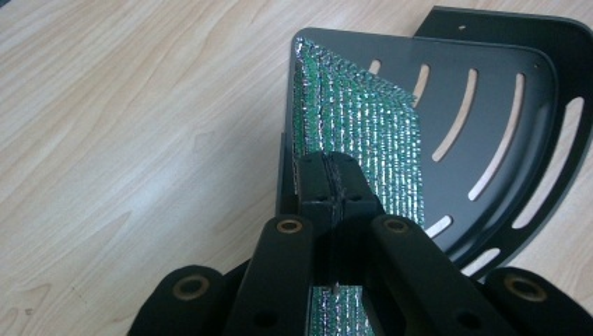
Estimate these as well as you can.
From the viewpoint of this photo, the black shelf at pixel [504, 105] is twenty-four centimetres away.
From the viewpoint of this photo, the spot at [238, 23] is twenty-five centimetres away.
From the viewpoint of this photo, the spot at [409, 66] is twenty-five centimetres away.
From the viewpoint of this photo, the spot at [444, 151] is twenty-four centimetres away.
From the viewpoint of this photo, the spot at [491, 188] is twenty-three centimetres away.
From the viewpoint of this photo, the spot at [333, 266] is nine centimetres away.
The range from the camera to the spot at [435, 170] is twenty-three centimetres.
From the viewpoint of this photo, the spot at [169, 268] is twenty-two centimetres away.
